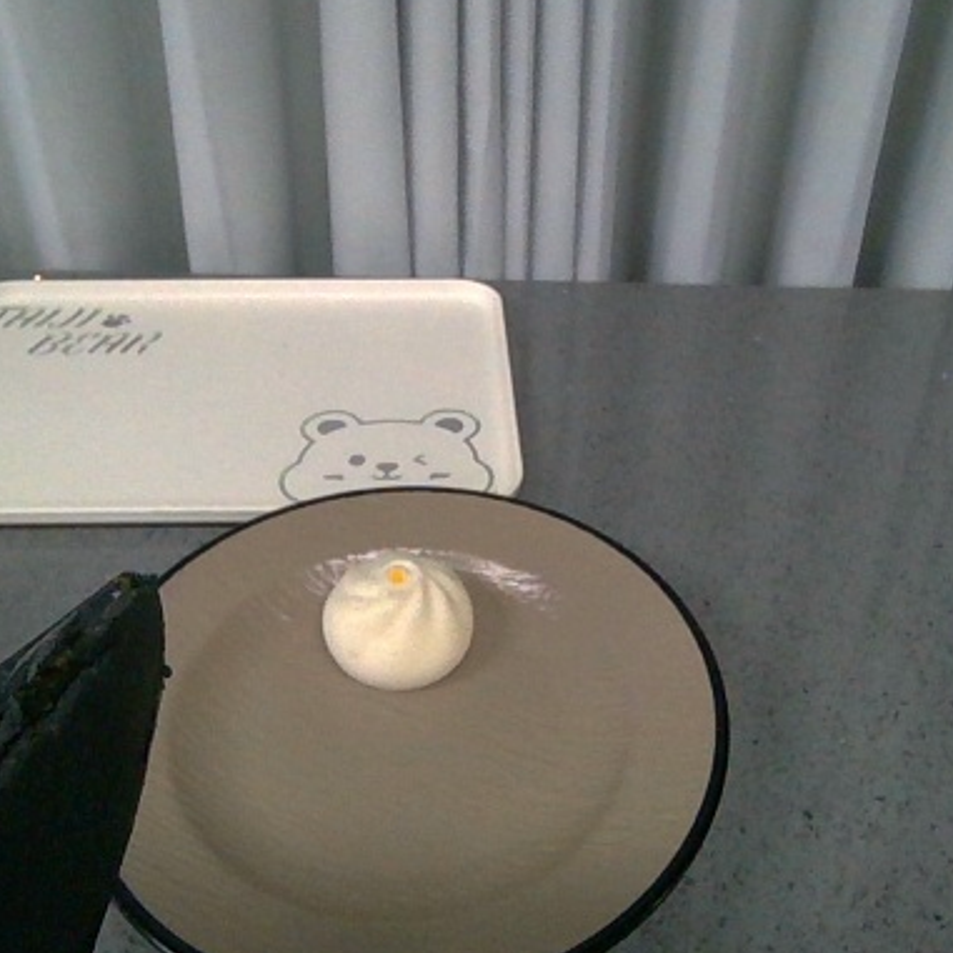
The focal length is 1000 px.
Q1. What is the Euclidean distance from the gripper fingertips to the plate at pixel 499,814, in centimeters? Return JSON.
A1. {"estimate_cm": 26.9}

